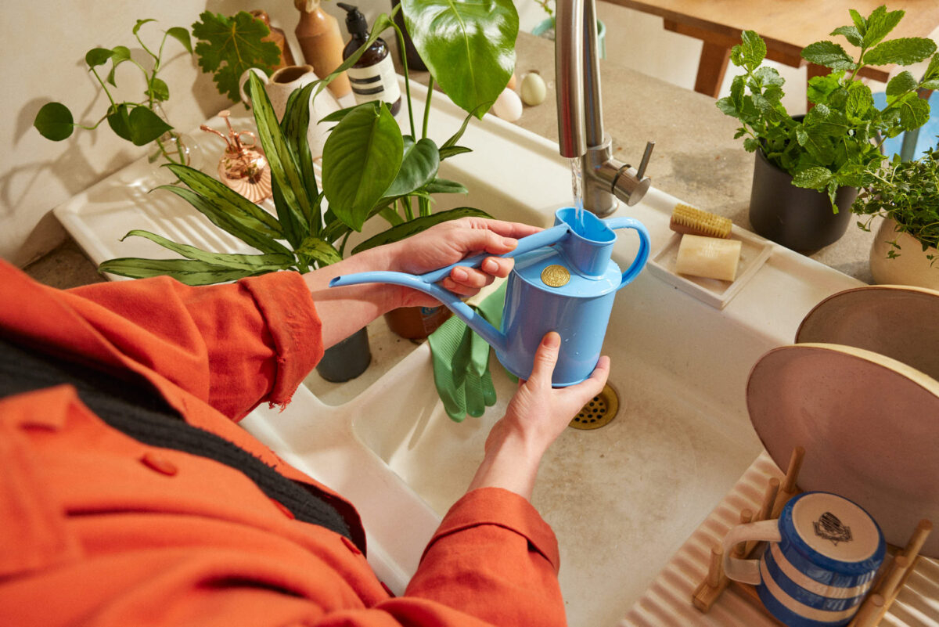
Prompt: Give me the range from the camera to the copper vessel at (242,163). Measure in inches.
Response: roughly 40.8 in

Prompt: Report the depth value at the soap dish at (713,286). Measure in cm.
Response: roughly 82.8 cm

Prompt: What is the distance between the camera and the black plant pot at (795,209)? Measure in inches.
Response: roughly 32.5 in

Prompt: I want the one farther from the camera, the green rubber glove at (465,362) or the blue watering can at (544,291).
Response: the green rubber glove

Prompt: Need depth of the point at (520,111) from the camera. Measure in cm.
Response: roughly 111.3 cm

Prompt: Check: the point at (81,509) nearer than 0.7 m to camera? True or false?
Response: true

